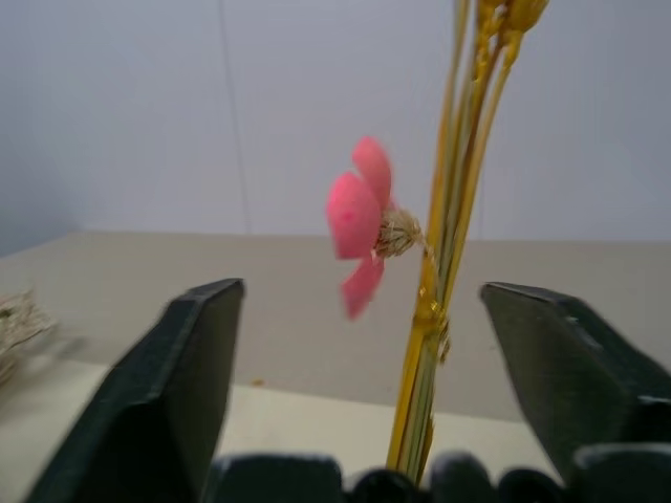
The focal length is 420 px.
**Question:** Estimate the camera's range to the spot at pixel (576,332). (in meters) Just the number.
**Answer:** 0.069

**Question:** Estimate the camera's range to the spot at pixel (631,357). (in meters) Just the number.
**Answer:** 0.063

**Question:** Estimate the camera's range to the spot at pixel (524,393). (in meters) Just the number.
**Answer:** 0.088

**Question:** Estimate the camera's range to the spot at pixel (153,336). (in meters) Just the number.
**Answer:** 0.067

**Question:** Estimate the camera's range to the spot at pixel (53,220). (in meters) Just the number.
**Answer:** 0.879

**Question:** Estimate the camera's range to the spot at pixel (498,52). (in meters) Just the number.
**Answer:** 0.096

**Question:** I need to know: is the spot at pixel (52,118) over 1.2 meters from the camera? (Y/N)
**Answer:** N

